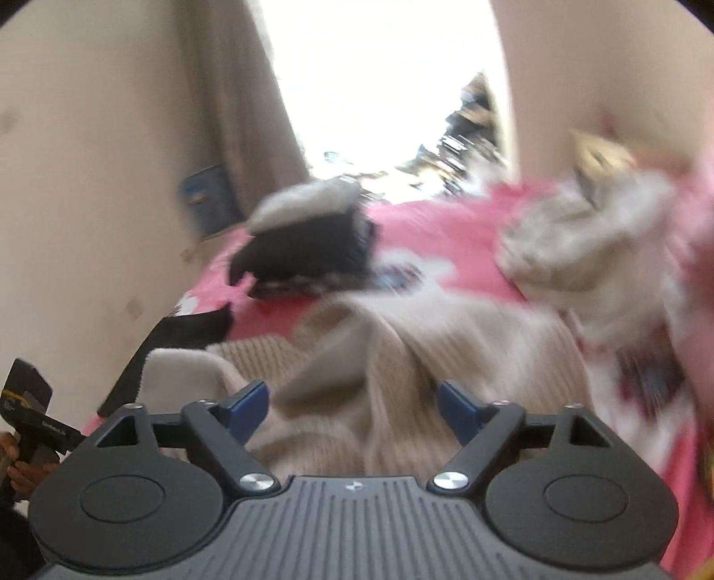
Determine whether point (344, 208) or point (209, 486) is closer to the camera. Point (209, 486).
Find the distance between point (205, 239) and the camera. Roughly is fine. 1760 millimetres.
What's the depth to point (332, 160)? Roughly is fine. 2202 millimetres.
Estimate the true distance between point (205, 239) and point (560, 212). Roughly is fine. 1768 millimetres.
Give the depth of point (560, 212) relative to the camera. Roughly is fine. 543 millimetres.
Is distance camera to point (107, 380) smaller than 700 millimetres? No.
Point (107, 380) and point (332, 160): distance? Roughly is fine. 1957 millimetres.
